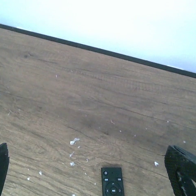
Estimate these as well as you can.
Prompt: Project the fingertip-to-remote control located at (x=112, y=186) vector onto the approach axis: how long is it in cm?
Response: 12.1 centimetres.

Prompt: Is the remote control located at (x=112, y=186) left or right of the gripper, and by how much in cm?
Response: Right by 4.3 centimetres.

